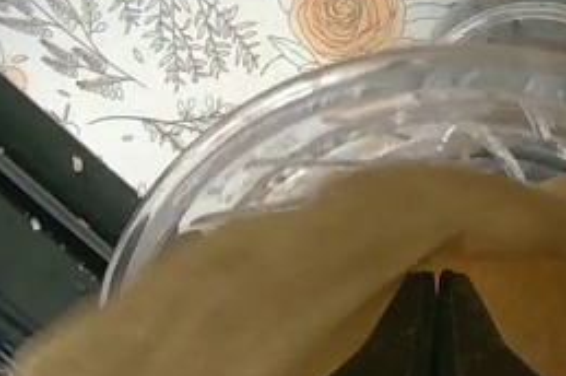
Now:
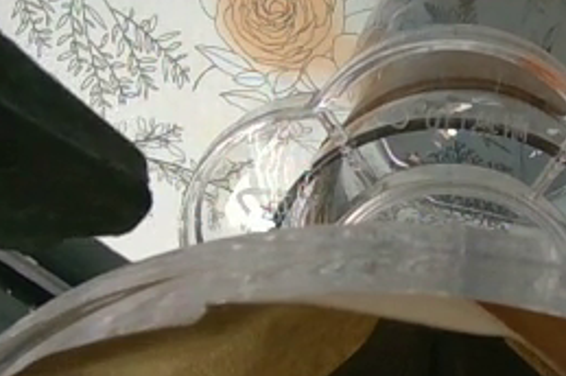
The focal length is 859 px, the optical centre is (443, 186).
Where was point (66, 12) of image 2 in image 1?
out of view
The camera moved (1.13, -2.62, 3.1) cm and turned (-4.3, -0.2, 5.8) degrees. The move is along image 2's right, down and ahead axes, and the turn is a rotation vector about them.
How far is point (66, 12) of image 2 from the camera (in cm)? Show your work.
Match in image 1: out of view, so can't triangulate
Depth: about 27.9 cm
